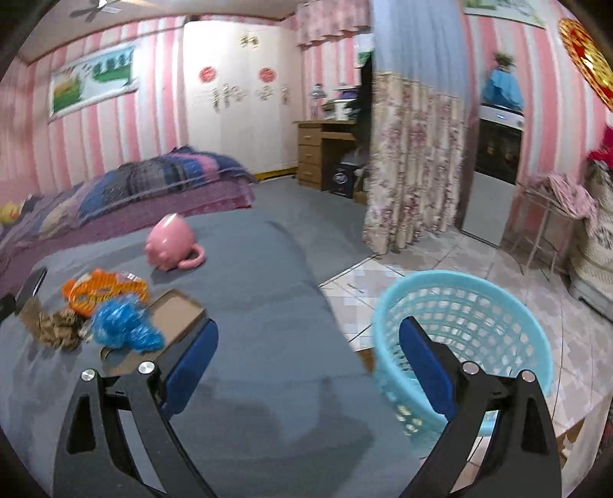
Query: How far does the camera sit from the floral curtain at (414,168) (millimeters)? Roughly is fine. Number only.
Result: 1071
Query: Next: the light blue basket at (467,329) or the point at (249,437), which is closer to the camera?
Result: point at (249,437)
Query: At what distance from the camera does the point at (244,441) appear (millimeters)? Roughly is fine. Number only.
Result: 139
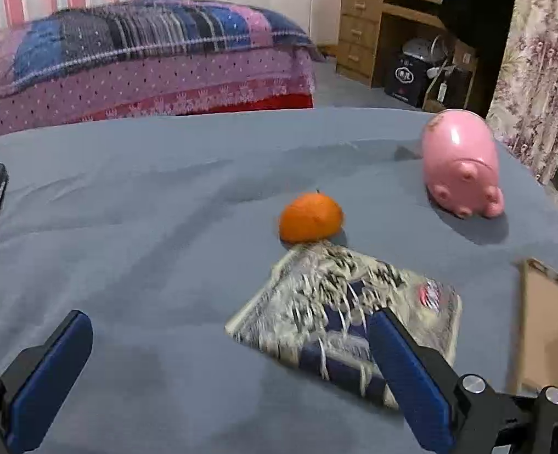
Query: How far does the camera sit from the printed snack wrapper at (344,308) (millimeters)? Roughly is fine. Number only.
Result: 182
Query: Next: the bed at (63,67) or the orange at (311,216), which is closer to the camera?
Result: orange
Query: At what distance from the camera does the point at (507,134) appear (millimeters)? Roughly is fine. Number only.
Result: 962
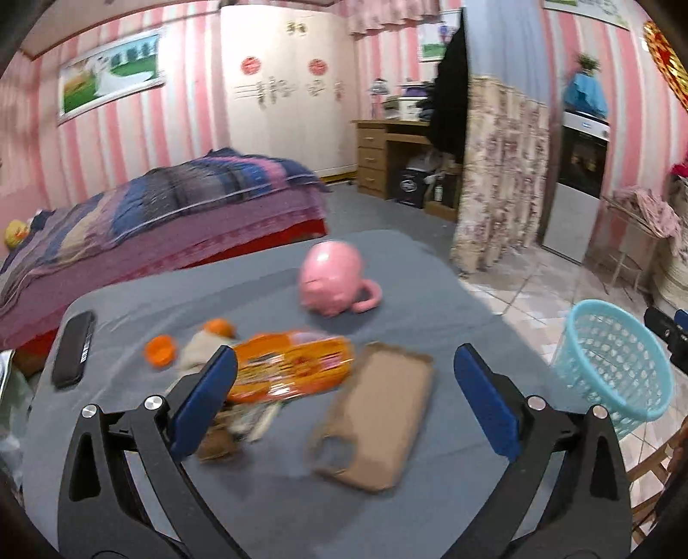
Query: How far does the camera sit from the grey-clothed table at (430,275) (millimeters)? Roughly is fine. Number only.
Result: 398
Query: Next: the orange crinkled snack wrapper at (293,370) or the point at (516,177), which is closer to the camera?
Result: orange crinkled snack wrapper at (293,370)
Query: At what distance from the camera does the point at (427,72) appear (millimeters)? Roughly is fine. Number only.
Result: 1934
